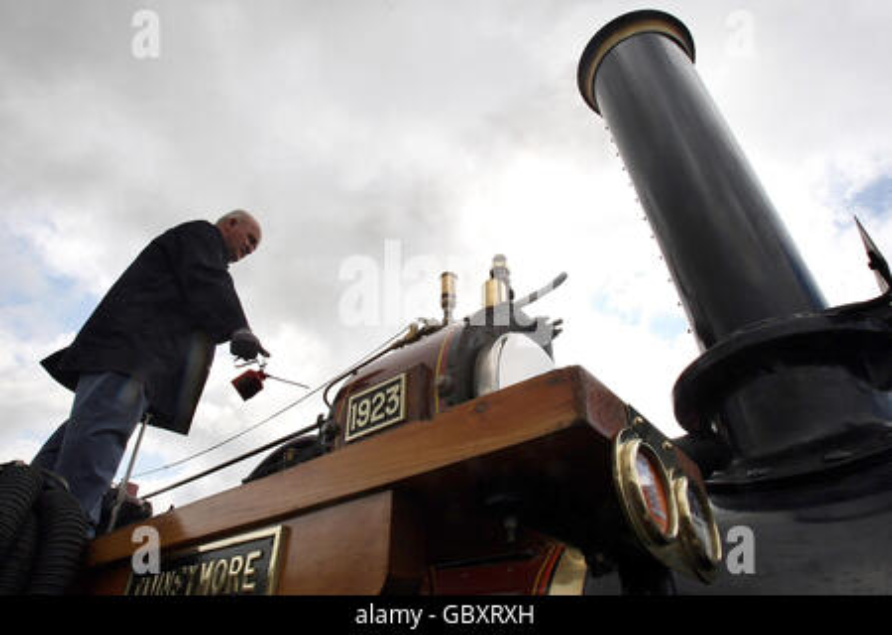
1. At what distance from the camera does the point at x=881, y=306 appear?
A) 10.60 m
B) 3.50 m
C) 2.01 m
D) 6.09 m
C) 2.01 m
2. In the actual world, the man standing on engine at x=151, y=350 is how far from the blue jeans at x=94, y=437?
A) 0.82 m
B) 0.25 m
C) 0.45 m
C) 0.45 m
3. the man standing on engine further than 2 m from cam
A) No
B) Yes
B) Yes
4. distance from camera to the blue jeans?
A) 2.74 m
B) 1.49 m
A) 2.74 m
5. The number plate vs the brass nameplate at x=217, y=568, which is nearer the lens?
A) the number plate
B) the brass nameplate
B) the brass nameplate
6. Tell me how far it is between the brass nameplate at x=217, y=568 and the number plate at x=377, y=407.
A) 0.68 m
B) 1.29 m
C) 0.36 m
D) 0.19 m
A) 0.68 m
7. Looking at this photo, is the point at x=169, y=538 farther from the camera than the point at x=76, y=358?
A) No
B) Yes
A) No
